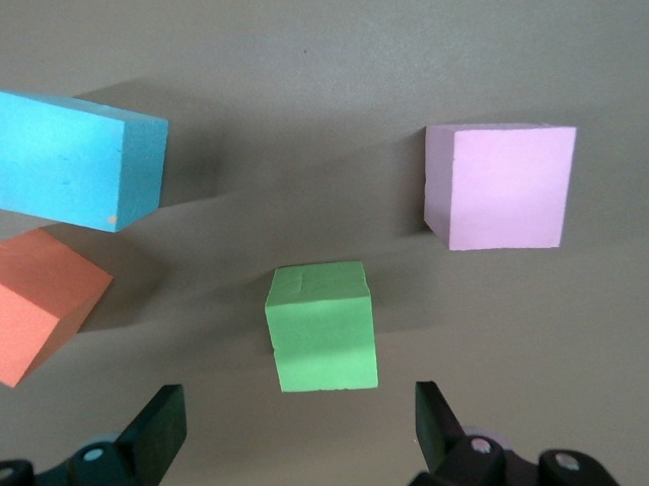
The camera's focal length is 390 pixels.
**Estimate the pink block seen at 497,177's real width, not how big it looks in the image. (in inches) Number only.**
2.9

